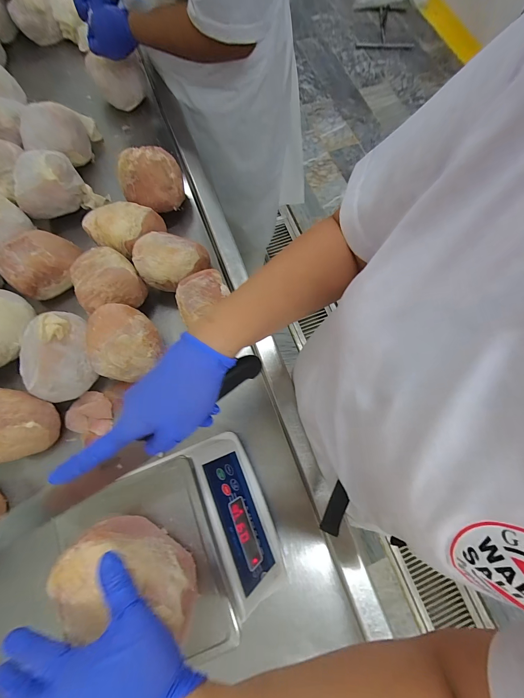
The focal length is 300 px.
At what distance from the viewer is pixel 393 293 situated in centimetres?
22.1

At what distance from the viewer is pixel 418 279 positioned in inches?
8.00

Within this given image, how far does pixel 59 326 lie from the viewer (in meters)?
0.467

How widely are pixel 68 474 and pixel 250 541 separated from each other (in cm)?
26.8

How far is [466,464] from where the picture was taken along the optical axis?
17.8cm

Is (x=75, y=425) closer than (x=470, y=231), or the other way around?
(x=470, y=231)

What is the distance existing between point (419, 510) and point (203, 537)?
250 millimetres

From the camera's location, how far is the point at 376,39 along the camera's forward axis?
1.968 meters

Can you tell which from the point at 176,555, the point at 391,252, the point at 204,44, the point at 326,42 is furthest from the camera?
the point at 326,42

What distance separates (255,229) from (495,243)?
1021 millimetres

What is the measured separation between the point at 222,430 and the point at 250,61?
697 millimetres

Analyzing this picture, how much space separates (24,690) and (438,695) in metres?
0.308

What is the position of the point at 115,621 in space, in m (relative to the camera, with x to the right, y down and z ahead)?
(-0.109, 0.202, 0.219)

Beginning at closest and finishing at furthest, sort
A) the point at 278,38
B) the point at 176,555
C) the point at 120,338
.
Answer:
the point at 176,555 < the point at 120,338 < the point at 278,38

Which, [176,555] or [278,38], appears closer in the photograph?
[176,555]

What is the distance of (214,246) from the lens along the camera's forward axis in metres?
0.598

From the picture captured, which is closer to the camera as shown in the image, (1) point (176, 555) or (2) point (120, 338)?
(1) point (176, 555)

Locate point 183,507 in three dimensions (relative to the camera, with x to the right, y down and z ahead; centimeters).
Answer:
(-9.5, 19.3, 35.9)

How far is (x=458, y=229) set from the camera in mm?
183

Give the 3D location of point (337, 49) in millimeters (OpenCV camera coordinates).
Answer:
(494, -1959, 1927)

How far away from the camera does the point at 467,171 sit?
178 mm

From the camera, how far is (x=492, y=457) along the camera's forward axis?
6.52 inches

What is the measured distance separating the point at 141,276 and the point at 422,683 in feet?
1.976
